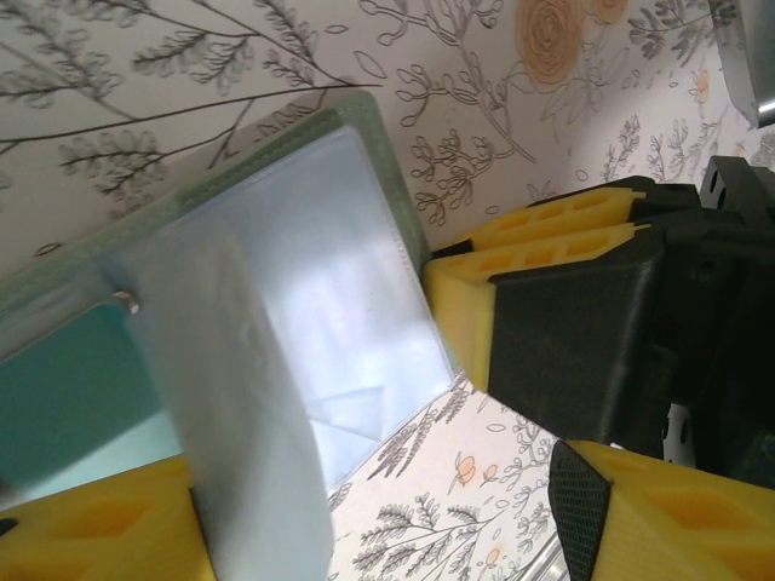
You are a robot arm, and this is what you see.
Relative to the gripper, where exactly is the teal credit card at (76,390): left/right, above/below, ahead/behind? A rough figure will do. left: 3 inches / up: 0 inches / forward: 0 inches
